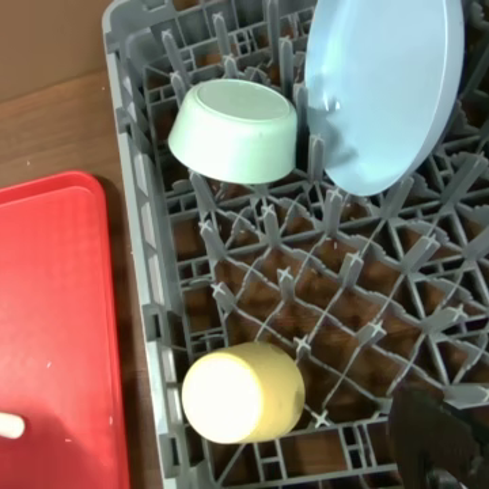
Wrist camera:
When packing items in order from the camera's right side to its left side, would the gripper be packed before the white spoon located at (x=2, y=423)?
yes
Is the white spoon located at (x=2, y=423) lost if only the left half of the frame is kept?
no
